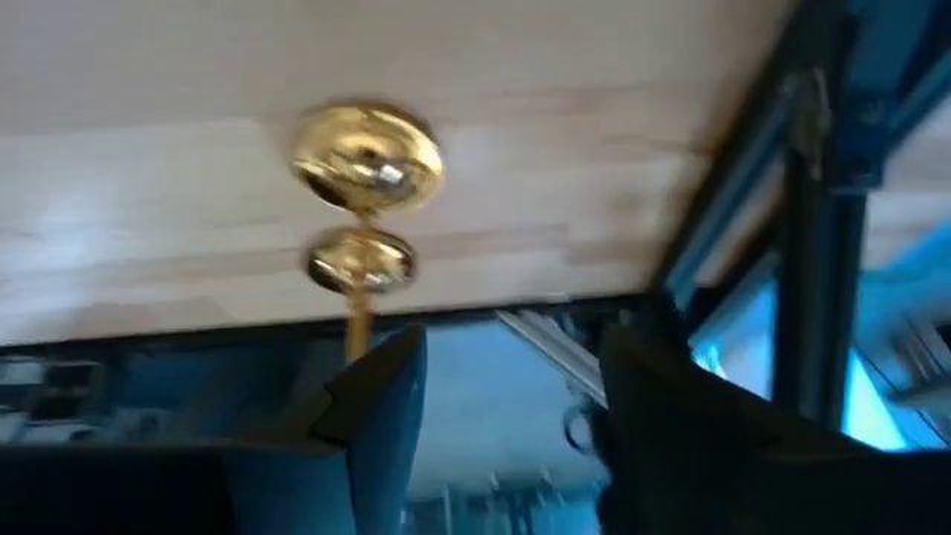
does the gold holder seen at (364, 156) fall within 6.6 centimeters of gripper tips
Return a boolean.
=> false
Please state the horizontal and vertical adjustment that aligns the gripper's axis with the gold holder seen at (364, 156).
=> left: 6.0 centimeters and up: 2.5 centimeters
